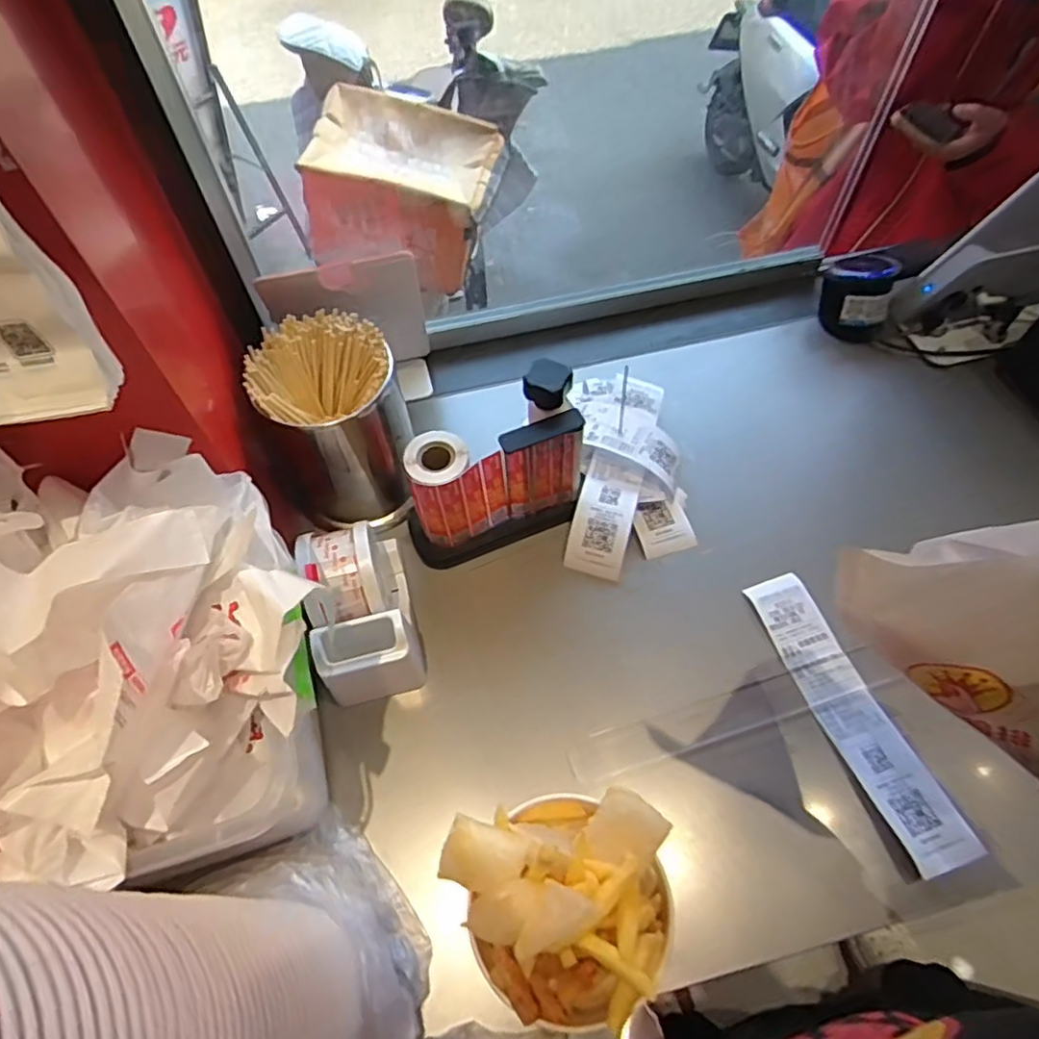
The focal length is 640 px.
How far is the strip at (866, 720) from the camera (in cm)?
55.2
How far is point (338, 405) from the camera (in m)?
0.572
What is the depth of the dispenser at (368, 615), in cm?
57.2
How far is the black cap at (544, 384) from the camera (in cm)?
55.8
